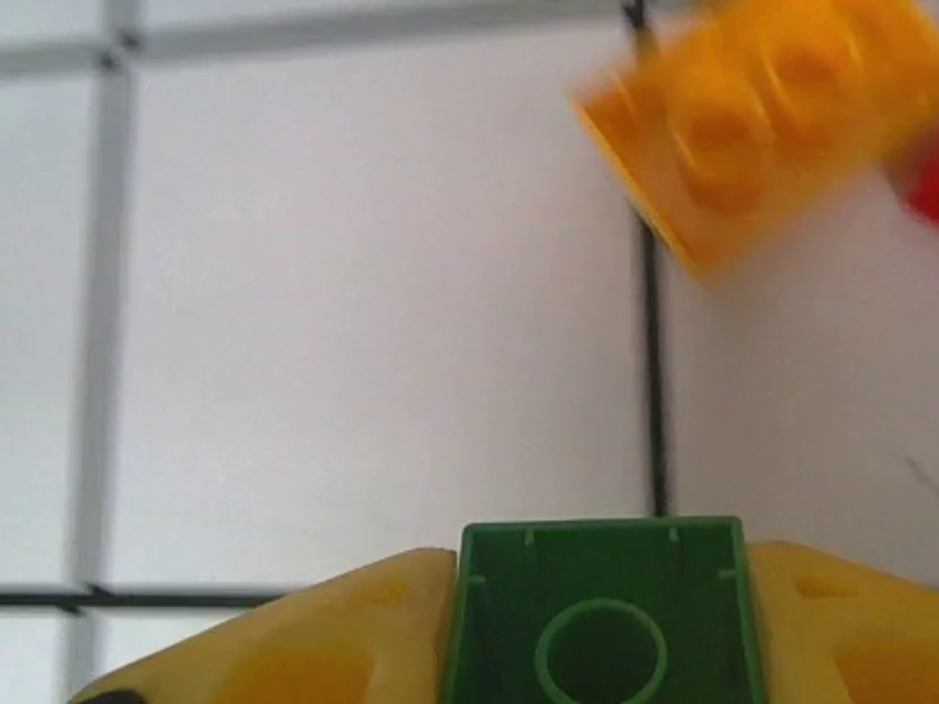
Scanning this photo from bottom to top, which do you reach first, the orange-yellow brick at (808,75) or the green lego at (602,675)? Answer: the green lego
If the wrist camera were rolled a half turn about its viewing axis before the shot, which side of the orange-yellow brick at (808,75) would the green lego at (602,675) appear on, right or left? Answer: right
Which side of the orange-yellow brick at (808,75) would I tap, right or left as seen in the image, to move it closer to the green lego at (602,675)? Answer: right
